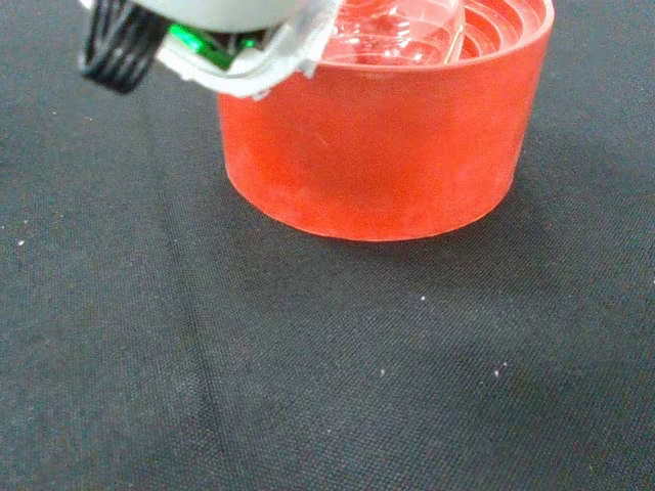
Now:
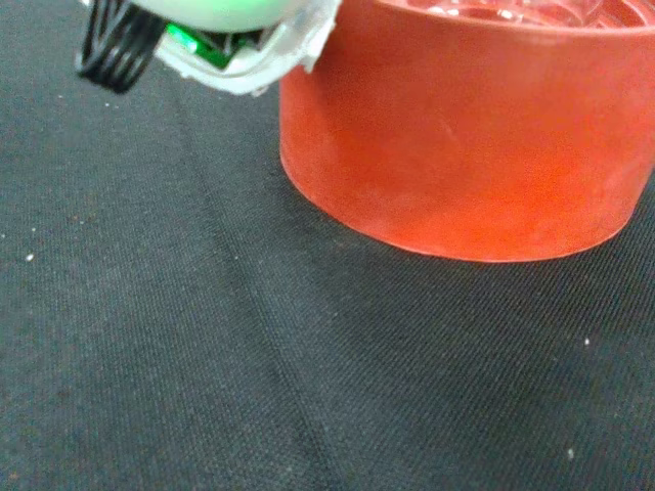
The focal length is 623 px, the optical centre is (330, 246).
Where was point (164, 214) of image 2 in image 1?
[125, 208]
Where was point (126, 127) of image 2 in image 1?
[105, 138]
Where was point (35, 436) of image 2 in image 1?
[14, 364]
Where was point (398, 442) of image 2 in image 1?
[267, 368]
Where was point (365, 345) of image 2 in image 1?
[259, 303]
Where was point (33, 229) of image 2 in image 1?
[25, 222]
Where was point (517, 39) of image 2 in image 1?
[357, 74]
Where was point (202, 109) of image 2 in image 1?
[168, 121]
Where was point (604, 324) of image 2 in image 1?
[446, 286]
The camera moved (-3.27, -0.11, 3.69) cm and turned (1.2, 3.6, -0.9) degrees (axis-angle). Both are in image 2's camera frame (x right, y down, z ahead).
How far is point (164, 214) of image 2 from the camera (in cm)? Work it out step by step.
Same point in image 1: (125, 208)
Lens distortion: small
With the camera's turn undone = (125, 208) rotated by (-1.2, -3.6, 0.9) degrees = (81, 217)
Parallax in x = 81 - 164 = -83 px
Pixels from centre = 81 - 330 = -249 px
Depth = (focal length · move right - pixels from centre · move ahead) / parallax = (623 · (-3.27) - (-249) · 3.69) / (-83) = (-2037.21 - (-918.81)) / (-83) = -1118.4 / (-83) = 13.5 cm
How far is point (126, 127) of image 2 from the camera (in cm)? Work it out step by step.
Same point in image 1: (105, 138)
Lens distortion: small
With the camera's turn undone = (105, 138) rotated by (-1.2, -3.6, 0.9) degrees = (62, 145)
Parallax in x = 62 - 126 = -64 px
Pixels from centre = 62 - 330 = -268 px
Depth = (focal length · move right - pixels from centre · move ahead) / parallax = (623 · (-3.27) - (-268) · 3.69) / (-64) = (-2037.21 - (-988.92)) / (-64) = -1048.29 / (-64) = 16.4 cm
